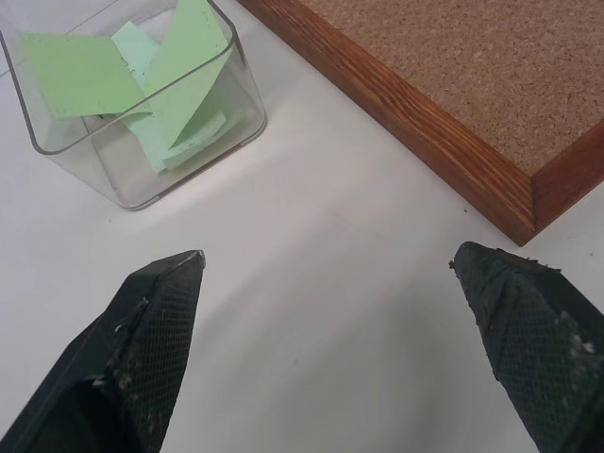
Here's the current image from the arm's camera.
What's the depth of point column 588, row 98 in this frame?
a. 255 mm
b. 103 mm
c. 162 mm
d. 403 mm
c.
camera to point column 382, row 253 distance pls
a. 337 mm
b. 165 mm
b.
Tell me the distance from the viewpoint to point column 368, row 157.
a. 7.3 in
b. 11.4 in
a.
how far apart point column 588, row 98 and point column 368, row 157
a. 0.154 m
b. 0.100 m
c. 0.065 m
b.
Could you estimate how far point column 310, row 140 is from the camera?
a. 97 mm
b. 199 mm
b.
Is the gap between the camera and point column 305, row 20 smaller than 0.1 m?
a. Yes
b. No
b.
